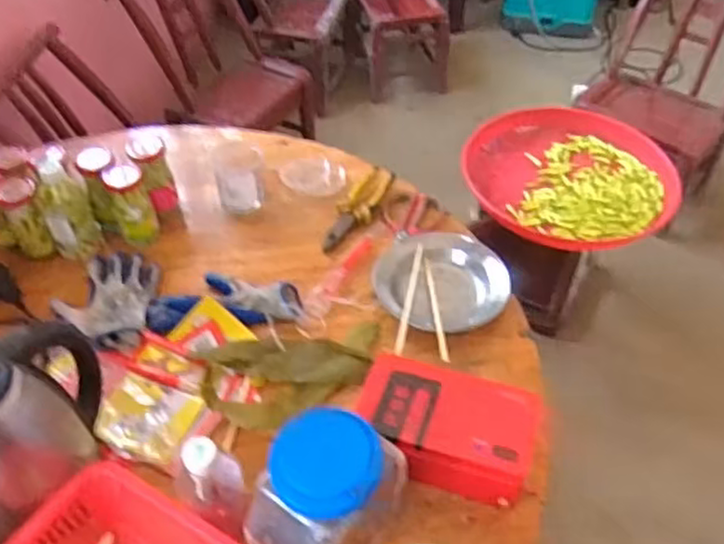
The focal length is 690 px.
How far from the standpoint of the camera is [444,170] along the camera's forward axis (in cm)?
255.2

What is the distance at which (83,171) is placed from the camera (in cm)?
105.3

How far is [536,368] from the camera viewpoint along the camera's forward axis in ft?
2.975

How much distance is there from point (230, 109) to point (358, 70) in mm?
624

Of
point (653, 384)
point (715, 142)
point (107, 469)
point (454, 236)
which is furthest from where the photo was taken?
point (715, 142)

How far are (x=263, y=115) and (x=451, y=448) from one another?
1.494m

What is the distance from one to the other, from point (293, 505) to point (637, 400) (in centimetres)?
120.3

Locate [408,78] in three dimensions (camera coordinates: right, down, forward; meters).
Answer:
(0.165, -0.677, 2.425)

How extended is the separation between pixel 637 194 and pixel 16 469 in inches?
49.82

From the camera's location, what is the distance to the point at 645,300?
184.9 centimetres

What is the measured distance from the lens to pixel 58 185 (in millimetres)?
991

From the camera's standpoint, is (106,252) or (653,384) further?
(653,384)

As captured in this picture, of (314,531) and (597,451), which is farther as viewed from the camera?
(597,451)

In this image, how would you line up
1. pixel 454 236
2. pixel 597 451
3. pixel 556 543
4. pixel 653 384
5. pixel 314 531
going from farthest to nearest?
pixel 653 384
pixel 597 451
pixel 556 543
pixel 454 236
pixel 314 531

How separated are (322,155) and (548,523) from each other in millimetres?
852

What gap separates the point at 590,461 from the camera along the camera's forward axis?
1.475 meters

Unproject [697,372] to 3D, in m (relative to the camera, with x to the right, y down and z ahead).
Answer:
(0.810, 0.242, 1.670)

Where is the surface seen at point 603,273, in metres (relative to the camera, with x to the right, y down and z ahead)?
(0.633, 0.004, 1.812)

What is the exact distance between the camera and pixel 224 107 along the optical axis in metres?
2.022

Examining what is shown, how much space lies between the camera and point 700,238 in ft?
6.162

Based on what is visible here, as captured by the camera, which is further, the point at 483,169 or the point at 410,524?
the point at 483,169

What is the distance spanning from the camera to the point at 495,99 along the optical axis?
241.7 centimetres

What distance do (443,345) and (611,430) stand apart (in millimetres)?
826
